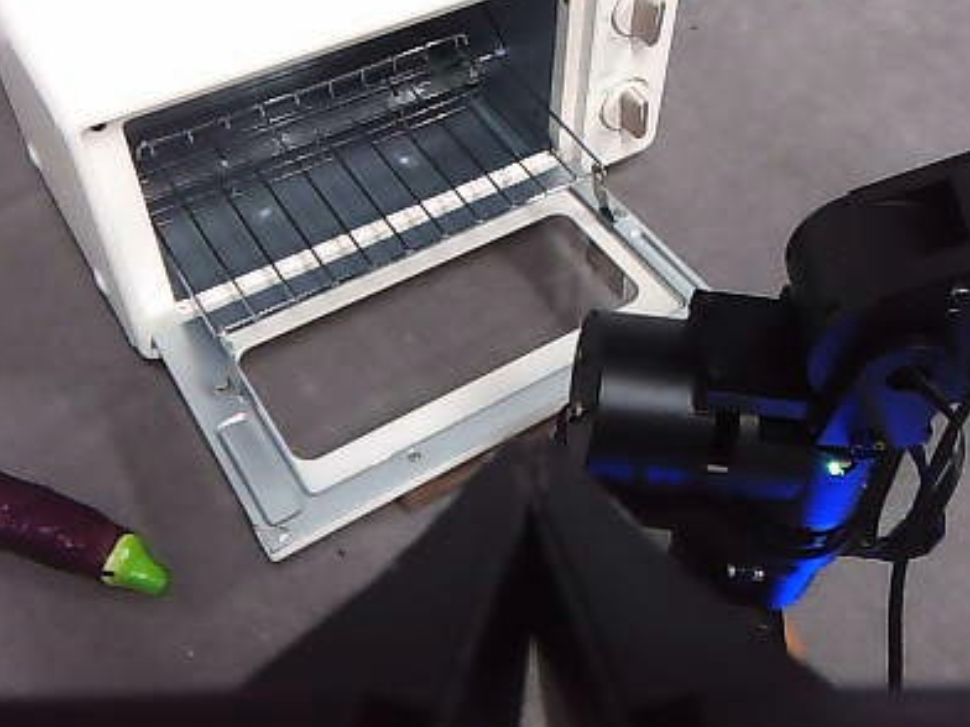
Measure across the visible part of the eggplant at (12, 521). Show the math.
True size ~ 3.4 cm
Endpoints: (5, 550), (23, 481)
Apparent size = sqrt((23 - 5)**2 + (550 - 481)**2) = 71 px
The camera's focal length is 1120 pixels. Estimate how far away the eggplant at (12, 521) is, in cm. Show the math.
Depth = focal length * true size / apparent size = 1120 * 3.4 / 71 = 53.6 cm
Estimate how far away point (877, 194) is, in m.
0.38
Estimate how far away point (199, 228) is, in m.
0.67
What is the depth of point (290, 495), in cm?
55.1
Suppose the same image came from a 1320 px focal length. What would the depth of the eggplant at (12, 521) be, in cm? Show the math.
Depth = focal length * true size / apparent size = 1320 * 3.4 / 71 = 63.2 cm
